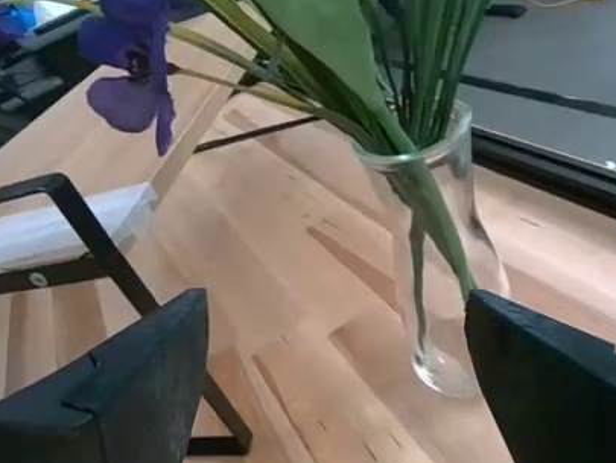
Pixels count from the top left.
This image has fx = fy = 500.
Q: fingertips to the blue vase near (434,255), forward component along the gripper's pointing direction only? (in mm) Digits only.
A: 92
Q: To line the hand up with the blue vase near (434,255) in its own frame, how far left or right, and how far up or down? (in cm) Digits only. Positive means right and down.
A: [4.6, 2.9]
